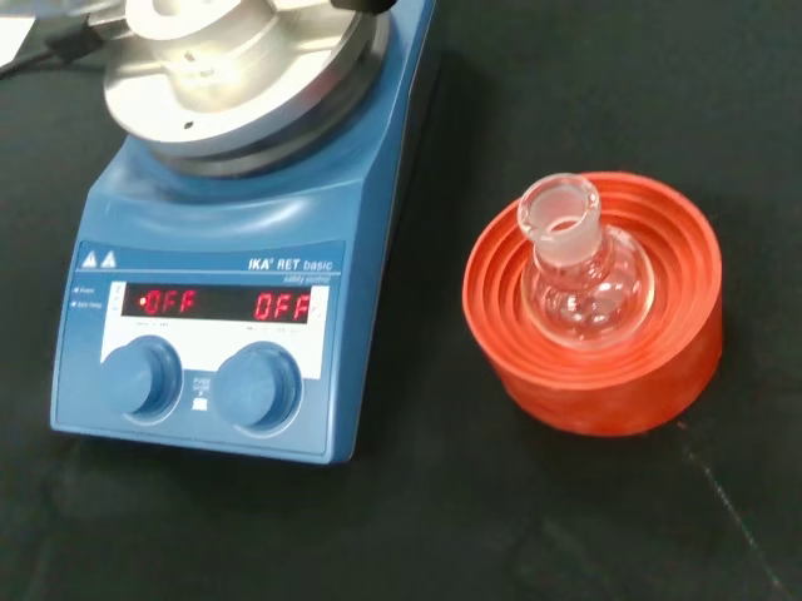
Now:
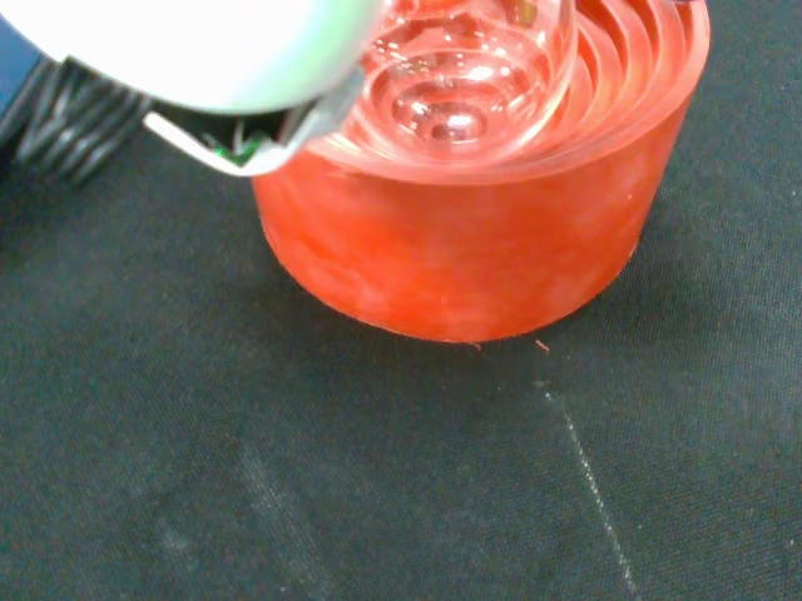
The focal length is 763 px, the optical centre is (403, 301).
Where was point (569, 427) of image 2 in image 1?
[707, 471]
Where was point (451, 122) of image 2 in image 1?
[596, 320]
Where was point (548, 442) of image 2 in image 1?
[697, 480]
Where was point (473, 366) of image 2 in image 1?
[646, 446]
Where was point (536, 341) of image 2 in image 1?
[677, 423]
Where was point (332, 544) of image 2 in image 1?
[600, 556]
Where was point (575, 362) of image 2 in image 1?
[702, 431]
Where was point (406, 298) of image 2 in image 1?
[600, 423]
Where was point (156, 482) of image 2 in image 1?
[505, 543]
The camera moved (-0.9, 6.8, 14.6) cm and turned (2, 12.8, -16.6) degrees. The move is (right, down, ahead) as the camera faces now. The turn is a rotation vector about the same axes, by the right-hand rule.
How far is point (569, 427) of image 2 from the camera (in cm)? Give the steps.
Match in image 1: (707, 471)
Lens distortion: small
With the camera's turn undone = (707, 471) rotated by (-2, -12.8, 16.6) degrees = (466, 542)
Parallax in y = 542 − 427 = 115 px
Pixels from centre = 542 − 301 = 241 px
Depth = (focal length × move down − pixels from centre × move ahead) / parallax = (763 × 6.8 − 241 × 14.6) / 115 = (5188.4 − 3518.6) / 115 = 1669.8 / 115 = 14.5 cm
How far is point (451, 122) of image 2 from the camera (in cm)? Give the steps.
Match in image 1: (596, 320)
Lens distortion: small
With the camera's turn undone = (596, 320) rotated by (-2, -12.8, 16.6) degrees = (407, 374)
Parallax in y = 374 − 122 = 252 px
Pixels from centre = 374 − 301 = 73 px
Depth = (focal length × move down − pixels from centre × move ahead) / parallax = (763 × 6.8 − 73 × 14.6) / 252 = (5188.4 − 1065.8) / 252 = 4122.6 / 252 = 16.4 cm
